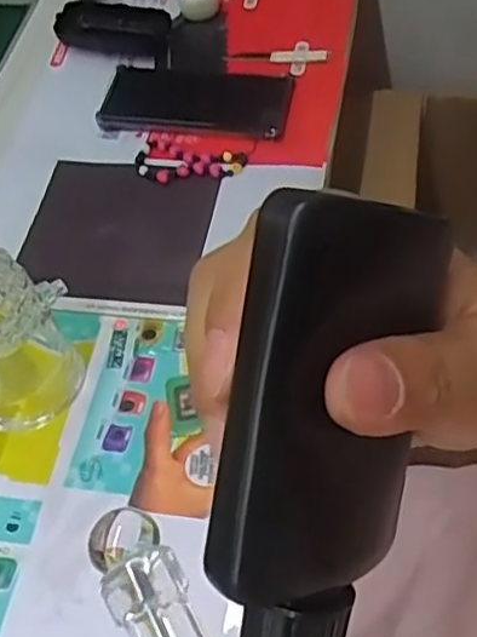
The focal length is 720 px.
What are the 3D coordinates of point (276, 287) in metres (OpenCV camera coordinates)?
(0.008, -0.006, 0.149)

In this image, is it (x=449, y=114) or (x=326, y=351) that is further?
(x=449, y=114)

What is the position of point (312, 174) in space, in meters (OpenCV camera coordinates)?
(0.061, -0.118, 0.592)

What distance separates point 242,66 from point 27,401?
14.17 inches

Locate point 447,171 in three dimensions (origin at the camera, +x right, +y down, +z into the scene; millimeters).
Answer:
(246, -173, 844)

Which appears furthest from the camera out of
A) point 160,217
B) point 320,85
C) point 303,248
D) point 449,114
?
point 449,114

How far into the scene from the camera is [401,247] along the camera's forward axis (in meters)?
0.164

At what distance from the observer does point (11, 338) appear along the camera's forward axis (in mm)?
430

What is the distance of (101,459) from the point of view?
1.554ft

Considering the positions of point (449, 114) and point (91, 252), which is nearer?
point (91, 252)

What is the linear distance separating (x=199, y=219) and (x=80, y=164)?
0.116m

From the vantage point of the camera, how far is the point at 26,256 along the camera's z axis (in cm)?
63.8

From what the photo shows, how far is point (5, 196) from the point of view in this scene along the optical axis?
66.6 centimetres

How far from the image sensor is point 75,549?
1.455 feet

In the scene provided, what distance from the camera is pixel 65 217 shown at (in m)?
0.627

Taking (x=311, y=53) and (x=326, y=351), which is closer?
(x=326, y=351)

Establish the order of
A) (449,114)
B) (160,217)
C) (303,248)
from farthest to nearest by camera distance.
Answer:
(449,114) → (160,217) → (303,248)

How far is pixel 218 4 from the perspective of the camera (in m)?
0.708

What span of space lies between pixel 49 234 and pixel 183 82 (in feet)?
0.622

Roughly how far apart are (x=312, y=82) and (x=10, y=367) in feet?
1.277

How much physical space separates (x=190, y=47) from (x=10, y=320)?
1.256 feet

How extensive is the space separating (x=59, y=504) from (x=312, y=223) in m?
0.369

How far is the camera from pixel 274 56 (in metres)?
0.676
